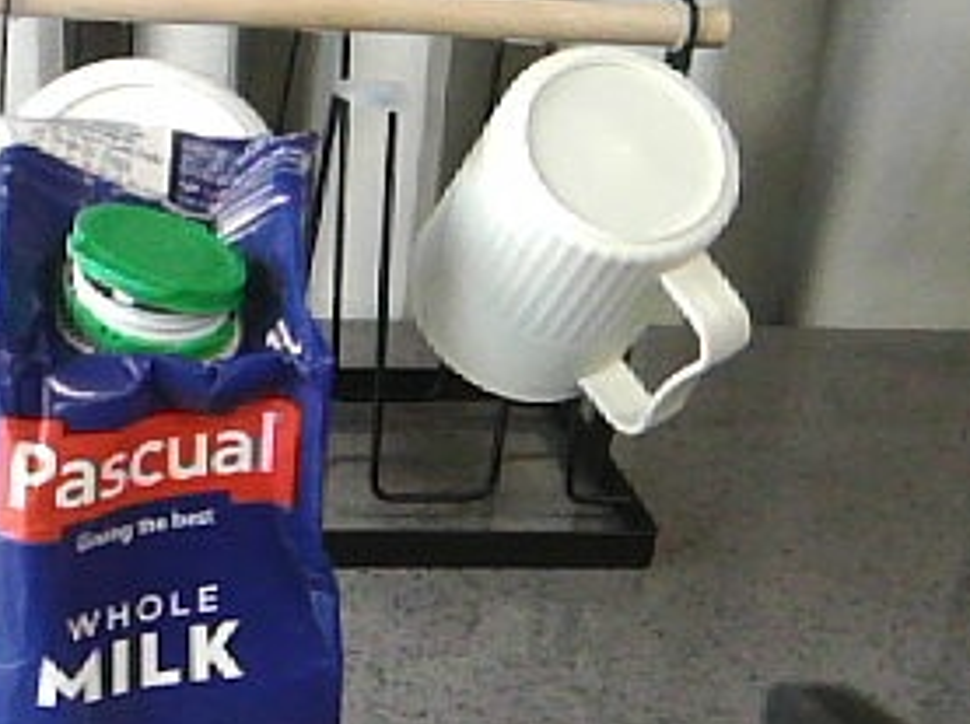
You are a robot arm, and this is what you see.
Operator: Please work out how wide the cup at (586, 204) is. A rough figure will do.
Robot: Approximately 10 cm.
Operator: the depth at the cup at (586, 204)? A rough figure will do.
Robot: Approximately 50 cm.
